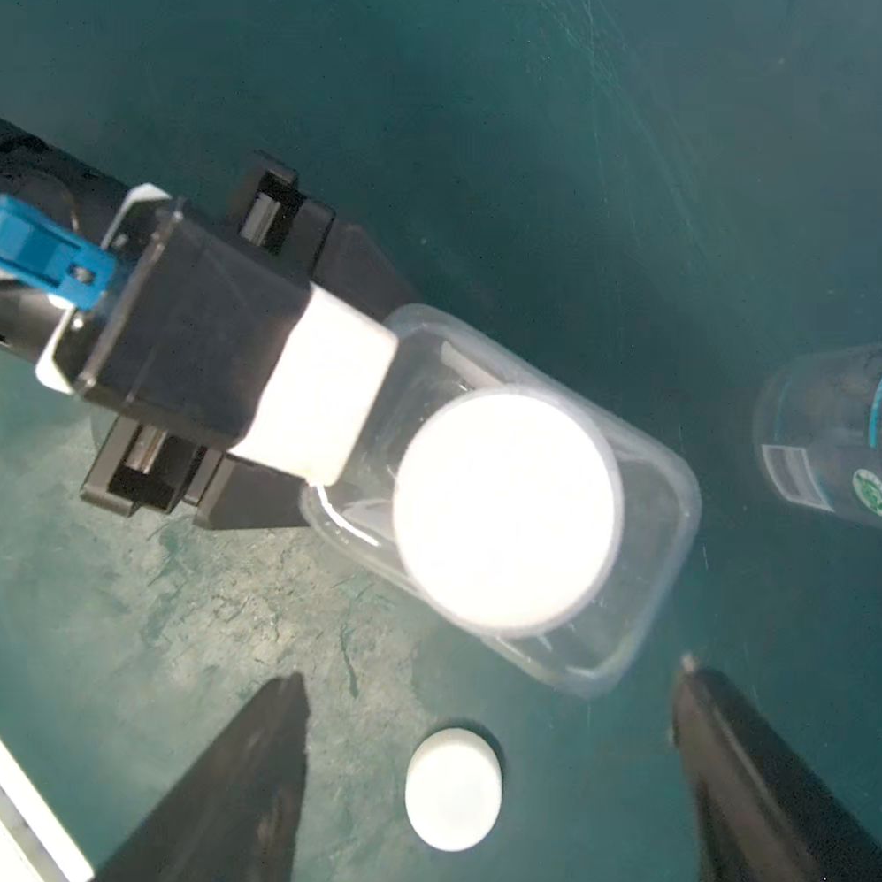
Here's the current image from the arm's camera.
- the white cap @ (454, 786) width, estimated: 0.040 meters
